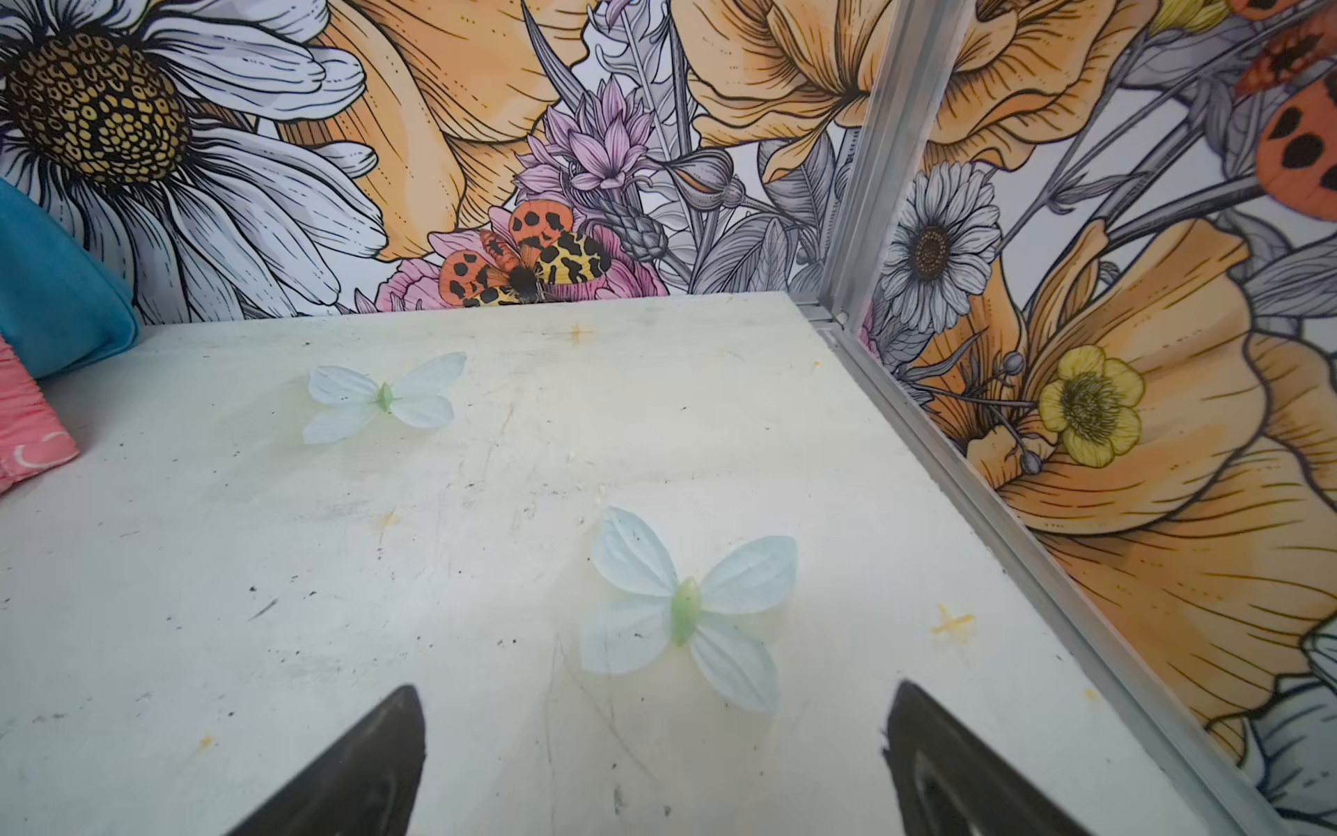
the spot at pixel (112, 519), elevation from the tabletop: 0.00 m
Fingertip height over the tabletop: 0.10 m
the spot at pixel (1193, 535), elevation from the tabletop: 0.02 m
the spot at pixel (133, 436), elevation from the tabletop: 0.00 m
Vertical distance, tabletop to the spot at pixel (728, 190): 0.08 m
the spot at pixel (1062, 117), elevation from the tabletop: 0.15 m
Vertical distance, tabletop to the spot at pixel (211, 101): 0.13 m
